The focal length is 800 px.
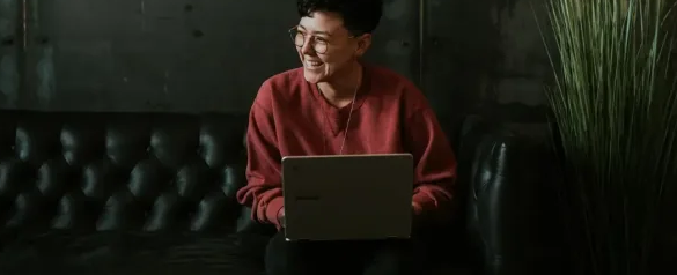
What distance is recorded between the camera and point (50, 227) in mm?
2404

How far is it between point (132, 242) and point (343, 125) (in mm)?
683

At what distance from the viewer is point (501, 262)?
187cm

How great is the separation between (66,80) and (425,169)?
1.44 m

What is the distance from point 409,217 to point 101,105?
148 centimetres

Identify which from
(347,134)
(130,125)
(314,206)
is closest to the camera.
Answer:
(314,206)

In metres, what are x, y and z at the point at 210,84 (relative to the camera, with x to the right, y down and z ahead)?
(-0.46, -0.19, 2.82)

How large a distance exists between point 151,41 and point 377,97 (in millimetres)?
1056

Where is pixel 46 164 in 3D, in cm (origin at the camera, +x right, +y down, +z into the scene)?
(-90, 8, 243)

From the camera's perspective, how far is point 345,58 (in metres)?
2.05

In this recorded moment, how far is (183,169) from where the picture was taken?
8.02 ft

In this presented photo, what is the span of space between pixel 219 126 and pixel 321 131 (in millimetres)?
486

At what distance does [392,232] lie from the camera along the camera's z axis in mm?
1780

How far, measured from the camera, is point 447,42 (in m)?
2.79

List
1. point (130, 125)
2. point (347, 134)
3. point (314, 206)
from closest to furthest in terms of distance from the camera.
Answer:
1. point (314, 206)
2. point (347, 134)
3. point (130, 125)

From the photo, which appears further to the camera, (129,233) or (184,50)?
(184,50)

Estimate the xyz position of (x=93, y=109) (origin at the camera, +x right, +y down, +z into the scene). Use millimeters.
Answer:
(-877, -101, 2827)

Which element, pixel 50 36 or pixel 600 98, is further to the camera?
pixel 50 36

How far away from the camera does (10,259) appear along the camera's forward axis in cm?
202

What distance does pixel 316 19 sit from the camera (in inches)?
79.1

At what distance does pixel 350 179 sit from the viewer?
1.71 meters

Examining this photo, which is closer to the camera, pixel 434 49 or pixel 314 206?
pixel 314 206

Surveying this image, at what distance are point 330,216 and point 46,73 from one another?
4.99 feet
